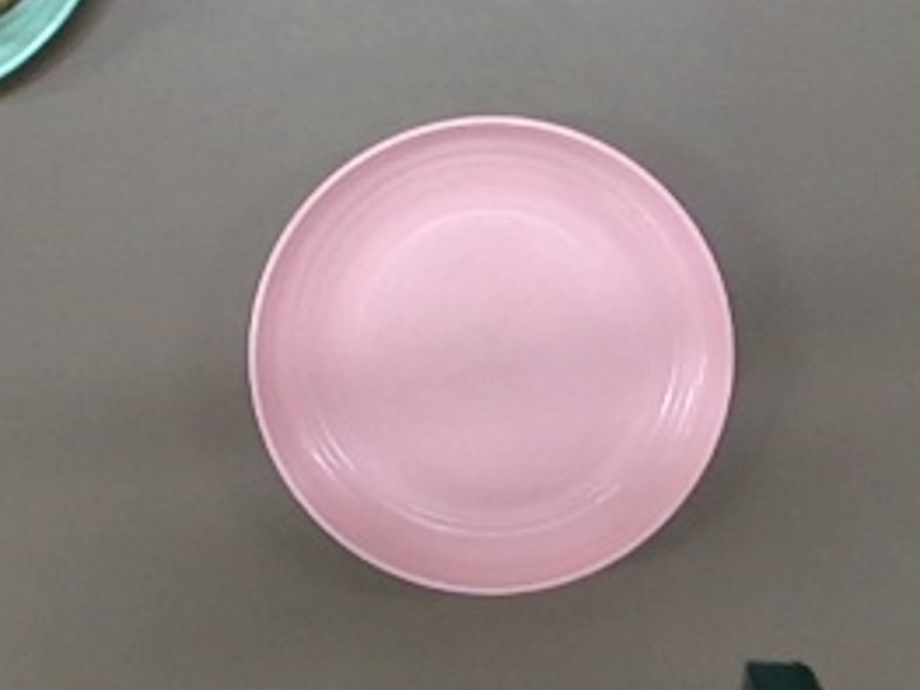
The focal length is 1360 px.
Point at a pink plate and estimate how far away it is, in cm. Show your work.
Position in the image: (494, 309)
Endpoints: (250, 357), (732, 357)
Size in the image = 732 − 250 = 482 px
True size ≈ 19.9 cm
Distance from the camera = focal length × true size / size in the image = 1360 × 19.9 / 482 = 56.1 cm
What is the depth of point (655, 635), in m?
0.589
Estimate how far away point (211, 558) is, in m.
0.592
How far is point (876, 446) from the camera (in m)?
0.580
